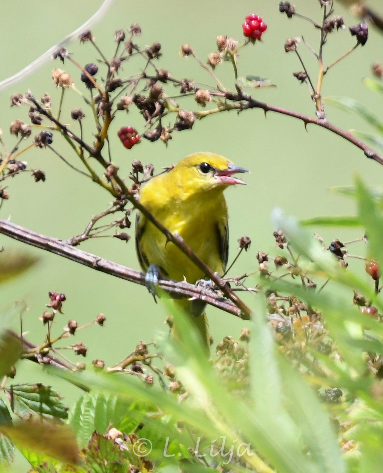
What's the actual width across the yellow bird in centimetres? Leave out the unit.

4.6

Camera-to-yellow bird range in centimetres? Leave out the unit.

43.4

